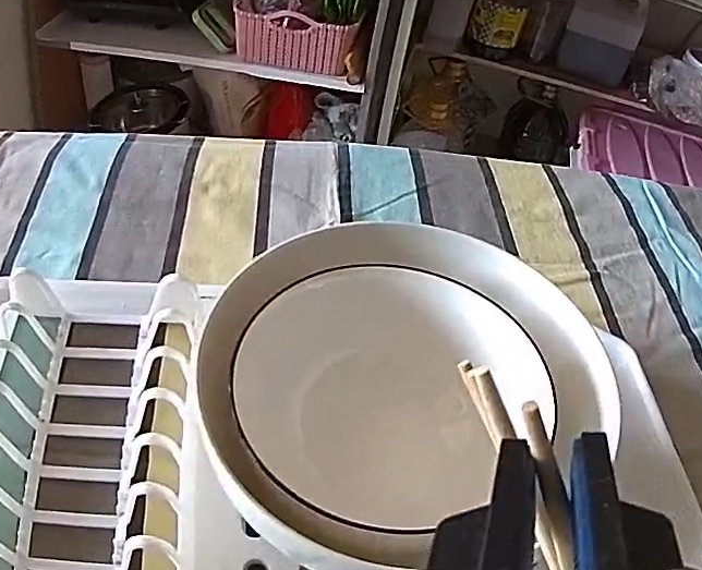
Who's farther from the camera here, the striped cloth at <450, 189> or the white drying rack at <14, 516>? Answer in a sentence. In terms of distance to the camera, between the striped cloth at <450, 189> and the white drying rack at <14, 516> the larger belongs to the striped cloth.
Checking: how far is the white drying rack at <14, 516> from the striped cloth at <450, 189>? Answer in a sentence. From the white drying rack at <14, 516> to the striped cloth at <450, 189> it is 33 centimeters.
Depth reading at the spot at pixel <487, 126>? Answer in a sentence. From the viewpoint of this photo, the spot at pixel <487, 126> is 154 centimeters away.
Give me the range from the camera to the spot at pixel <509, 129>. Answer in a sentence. The distance between the lens and the spot at pixel <509, 129> is 151 centimeters.
